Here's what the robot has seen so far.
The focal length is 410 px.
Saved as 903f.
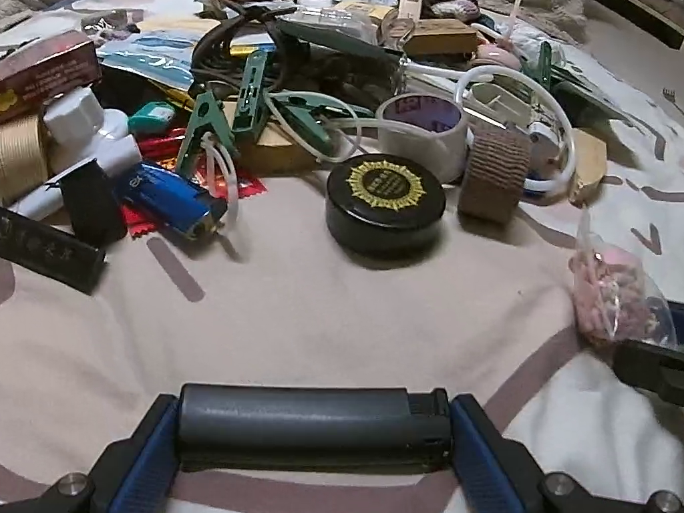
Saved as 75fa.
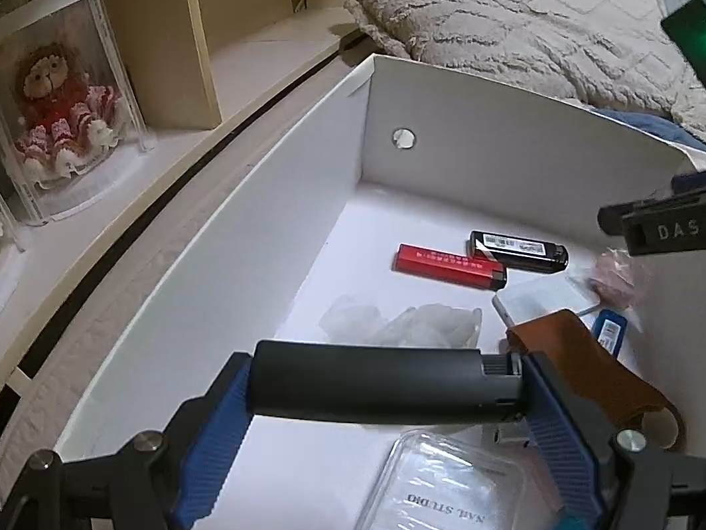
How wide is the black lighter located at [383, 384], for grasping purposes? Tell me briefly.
Around 21mm across.

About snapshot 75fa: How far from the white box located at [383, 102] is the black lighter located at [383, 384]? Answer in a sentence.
The distance is about 247mm.

